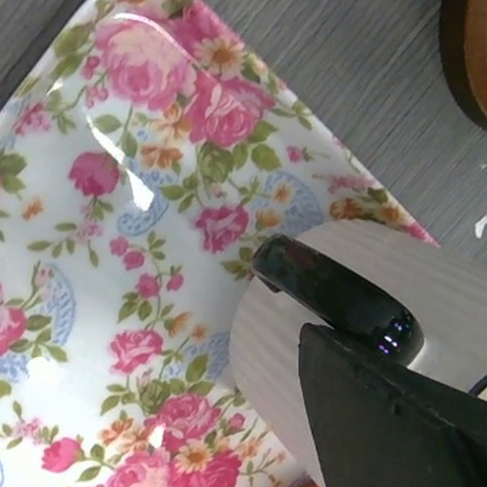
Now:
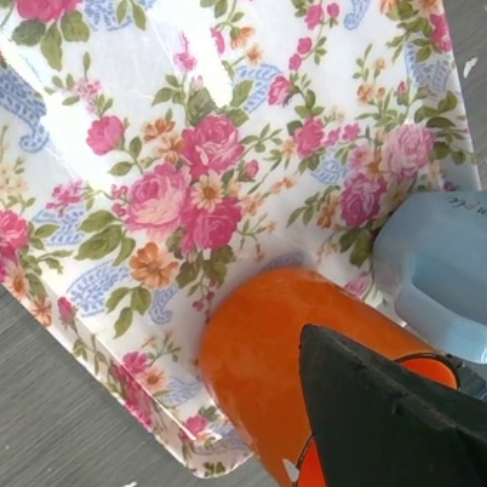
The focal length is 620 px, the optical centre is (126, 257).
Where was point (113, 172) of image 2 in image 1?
[82, 478]
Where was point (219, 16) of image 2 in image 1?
[145, 317]
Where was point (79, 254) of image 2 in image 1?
out of view
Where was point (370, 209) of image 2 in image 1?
hidden
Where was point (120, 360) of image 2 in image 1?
out of view
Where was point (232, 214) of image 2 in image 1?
[229, 464]
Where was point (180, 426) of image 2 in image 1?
out of view
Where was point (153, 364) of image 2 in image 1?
out of view
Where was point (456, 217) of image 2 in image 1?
out of view
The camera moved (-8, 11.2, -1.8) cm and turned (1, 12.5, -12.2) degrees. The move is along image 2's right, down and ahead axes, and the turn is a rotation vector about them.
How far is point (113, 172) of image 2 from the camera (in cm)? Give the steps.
In image 1: (82, 478)
Lens distortion: small
Without the rotation = (82, 478) rotated by (-1, -12.5, 12.2) degrees = (-109, 471)
Disparity in y = 471 - 172 = 299 px
Pixels from centre = 471 - 257 = 214 px
Depth = (focal length * move down - pixels from centre * move ahead) / disparity = (620 * 11.2 - 214 * (-1.8)) / 299 = (6944 - (-385.2)) / 299 = 7329.2 / 299 = 24.5 cm
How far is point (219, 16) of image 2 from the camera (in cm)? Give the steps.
In image 1: (145, 317)
Lens distortion: small
Without the rotation = (145, 317) rotated by (-1, -12.5, 12.2) degrees = (-5, 317)
Disparity in y = 317 - 16 = 301 px
Pixels from centre = 317 - 257 = 60 px
Depth = (focal length * move down - pixels from centre * move ahead) / disparity = (620 * 11.2 - 60 * (-1.8)) / 301 = (6944 - (-108)) / 301 = 7052 / 301 = 23.4 cm
